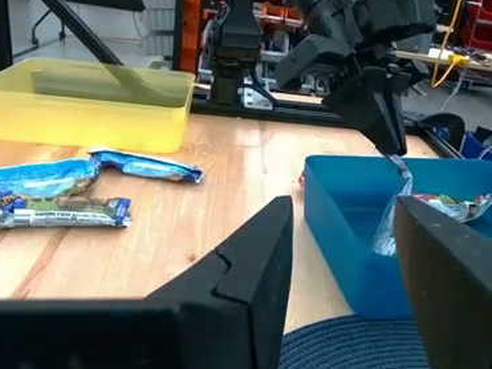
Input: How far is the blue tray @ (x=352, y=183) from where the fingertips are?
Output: About 40 cm.
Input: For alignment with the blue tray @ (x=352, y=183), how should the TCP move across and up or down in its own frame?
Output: Right 4 cm / down 17 cm.
